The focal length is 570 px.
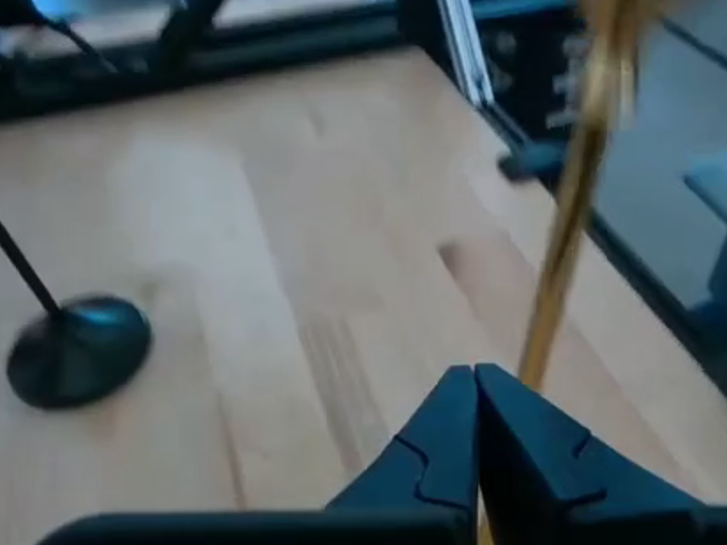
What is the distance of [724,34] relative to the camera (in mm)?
2088

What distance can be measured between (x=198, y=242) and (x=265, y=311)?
78mm

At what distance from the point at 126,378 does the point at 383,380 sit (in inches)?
5.14

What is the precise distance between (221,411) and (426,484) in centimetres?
23.8

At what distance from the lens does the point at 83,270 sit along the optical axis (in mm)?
359

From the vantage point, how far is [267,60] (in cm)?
51.1

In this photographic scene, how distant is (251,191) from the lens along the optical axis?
0.40 m

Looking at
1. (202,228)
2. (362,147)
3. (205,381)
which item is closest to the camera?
(205,381)

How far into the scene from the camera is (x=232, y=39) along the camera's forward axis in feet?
1.73

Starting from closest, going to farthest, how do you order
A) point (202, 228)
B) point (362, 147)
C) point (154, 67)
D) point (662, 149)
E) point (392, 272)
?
1. point (392, 272)
2. point (202, 228)
3. point (362, 147)
4. point (154, 67)
5. point (662, 149)

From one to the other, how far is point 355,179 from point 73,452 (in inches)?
9.32

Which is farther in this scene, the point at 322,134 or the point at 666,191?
the point at 666,191

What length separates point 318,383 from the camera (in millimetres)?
290

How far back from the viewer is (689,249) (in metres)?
1.35

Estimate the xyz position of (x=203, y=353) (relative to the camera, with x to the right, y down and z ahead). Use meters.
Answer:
(-0.084, 0.043, 0.309)

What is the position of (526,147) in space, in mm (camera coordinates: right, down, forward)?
(118, -90, 405)

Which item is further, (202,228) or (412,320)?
(202,228)

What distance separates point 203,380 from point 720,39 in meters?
2.46

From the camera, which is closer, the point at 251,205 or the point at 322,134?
the point at 251,205

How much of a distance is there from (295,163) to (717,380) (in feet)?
1.00

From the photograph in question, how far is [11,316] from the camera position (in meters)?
0.34

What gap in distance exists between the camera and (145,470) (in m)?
0.27

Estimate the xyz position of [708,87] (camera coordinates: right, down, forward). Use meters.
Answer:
(1.194, -0.643, 1.881)
